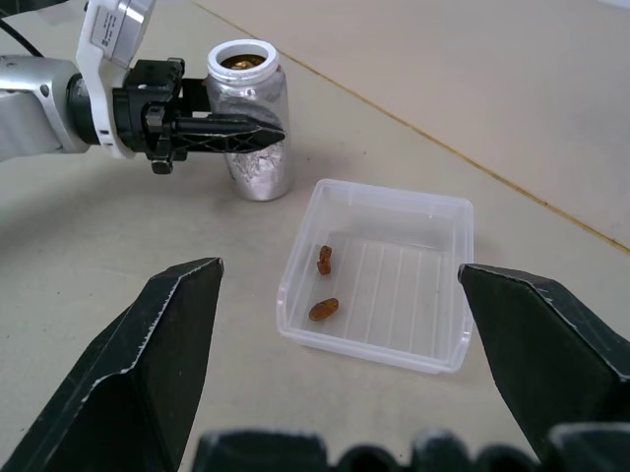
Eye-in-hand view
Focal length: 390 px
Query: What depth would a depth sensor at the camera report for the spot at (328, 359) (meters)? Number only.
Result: 0.242
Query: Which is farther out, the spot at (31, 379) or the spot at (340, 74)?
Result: spot at (340, 74)
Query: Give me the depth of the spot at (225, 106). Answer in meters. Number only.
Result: 0.272
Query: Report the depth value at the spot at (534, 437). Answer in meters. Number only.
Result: 0.074
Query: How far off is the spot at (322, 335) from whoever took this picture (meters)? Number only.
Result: 0.237
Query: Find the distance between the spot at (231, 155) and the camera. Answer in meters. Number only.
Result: 0.299
